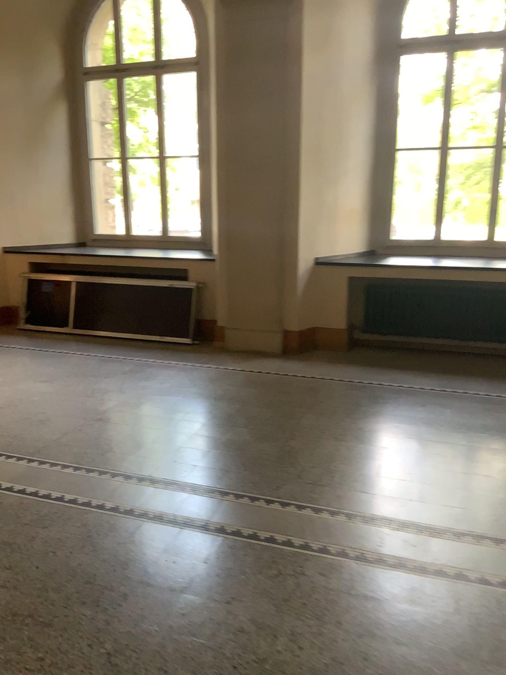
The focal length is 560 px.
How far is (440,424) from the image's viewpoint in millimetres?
3791

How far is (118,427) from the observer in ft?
12.3

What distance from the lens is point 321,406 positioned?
164 inches

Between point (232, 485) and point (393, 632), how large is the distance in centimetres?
121

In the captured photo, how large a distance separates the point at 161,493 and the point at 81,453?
0.71 m

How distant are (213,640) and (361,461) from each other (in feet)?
5.13

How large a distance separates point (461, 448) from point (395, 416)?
0.59 meters

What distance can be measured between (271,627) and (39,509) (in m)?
1.35

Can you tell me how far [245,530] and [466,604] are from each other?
3.17ft

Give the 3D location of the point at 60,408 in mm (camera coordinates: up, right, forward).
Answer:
(-567, -1379, 4062)

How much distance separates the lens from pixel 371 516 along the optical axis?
8.84 feet

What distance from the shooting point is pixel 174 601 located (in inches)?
83.4

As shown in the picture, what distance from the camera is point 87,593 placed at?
215cm

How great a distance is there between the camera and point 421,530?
2584 millimetres

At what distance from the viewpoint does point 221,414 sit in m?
4.01

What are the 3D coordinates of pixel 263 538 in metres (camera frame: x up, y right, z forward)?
(-0.93, 0.05, 2.52)

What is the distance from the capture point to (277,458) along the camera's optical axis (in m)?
3.31

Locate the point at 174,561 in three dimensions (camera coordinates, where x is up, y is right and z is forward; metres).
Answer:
(-0.97, -0.33, 2.35)
